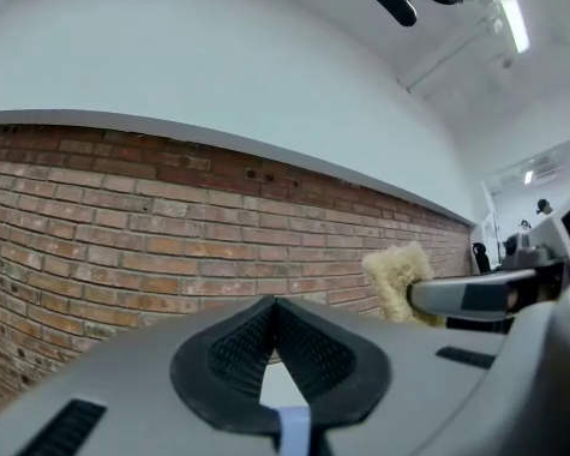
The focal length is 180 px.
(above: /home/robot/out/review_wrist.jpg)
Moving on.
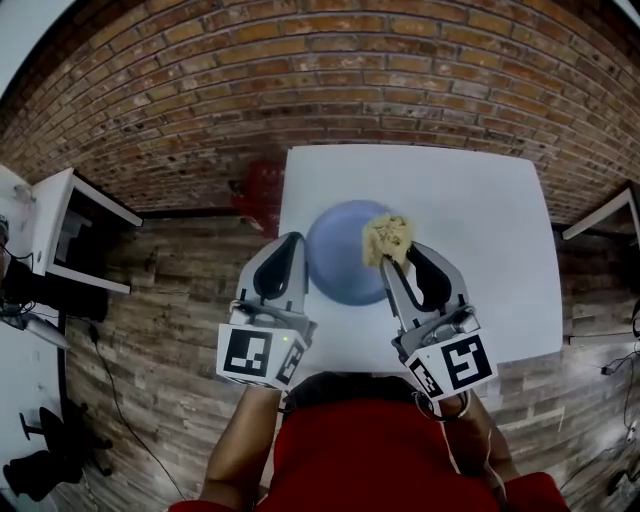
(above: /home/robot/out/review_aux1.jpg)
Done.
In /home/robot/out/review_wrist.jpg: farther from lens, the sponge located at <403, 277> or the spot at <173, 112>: The spot at <173, 112>.
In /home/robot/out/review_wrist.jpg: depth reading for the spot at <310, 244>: 73.7 cm.
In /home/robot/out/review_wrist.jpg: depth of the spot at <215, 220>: 58.0 cm.
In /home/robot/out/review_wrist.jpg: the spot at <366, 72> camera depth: 109.3 cm.
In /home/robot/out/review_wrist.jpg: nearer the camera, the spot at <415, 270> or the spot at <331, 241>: The spot at <415, 270>.
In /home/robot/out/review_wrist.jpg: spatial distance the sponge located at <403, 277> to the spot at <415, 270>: 1.2 cm.
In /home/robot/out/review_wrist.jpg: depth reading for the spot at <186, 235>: 53.1 cm.
